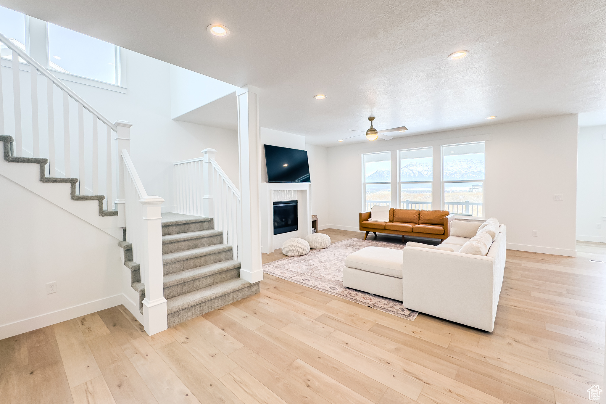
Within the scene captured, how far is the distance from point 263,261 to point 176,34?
3551mm

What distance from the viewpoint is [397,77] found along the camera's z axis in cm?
295

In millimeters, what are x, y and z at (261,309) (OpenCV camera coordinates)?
(-445, 1159, 2789)

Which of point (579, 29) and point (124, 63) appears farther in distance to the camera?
point (124, 63)

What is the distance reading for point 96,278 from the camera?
2736 millimetres

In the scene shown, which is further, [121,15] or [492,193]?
[492,193]

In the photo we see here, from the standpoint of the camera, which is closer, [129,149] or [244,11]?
[244,11]

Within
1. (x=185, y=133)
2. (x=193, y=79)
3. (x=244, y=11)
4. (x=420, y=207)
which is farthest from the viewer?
(x=420, y=207)

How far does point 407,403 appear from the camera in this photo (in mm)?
1556

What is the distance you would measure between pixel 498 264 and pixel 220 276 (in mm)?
3010

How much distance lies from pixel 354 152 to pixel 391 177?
129 cm

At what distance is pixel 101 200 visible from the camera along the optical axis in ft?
8.91

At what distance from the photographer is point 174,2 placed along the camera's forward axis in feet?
5.65

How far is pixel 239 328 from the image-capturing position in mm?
2402

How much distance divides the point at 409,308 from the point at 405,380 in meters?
1.08

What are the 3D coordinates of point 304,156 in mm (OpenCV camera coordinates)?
(39, -1093, 6199)

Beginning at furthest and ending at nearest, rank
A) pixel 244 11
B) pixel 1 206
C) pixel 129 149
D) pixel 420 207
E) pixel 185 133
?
pixel 420 207, pixel 185 133, pixel 129 149, pixel 1 206, pixel 244 11

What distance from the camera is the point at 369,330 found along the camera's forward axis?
237 cm

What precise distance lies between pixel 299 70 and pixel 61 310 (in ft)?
11.1

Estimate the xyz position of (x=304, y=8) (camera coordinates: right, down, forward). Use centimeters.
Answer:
(1, -134, 179)

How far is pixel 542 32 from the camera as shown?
6.86ft

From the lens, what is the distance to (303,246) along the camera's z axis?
492 cm

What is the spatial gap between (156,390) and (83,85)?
13.4 ft
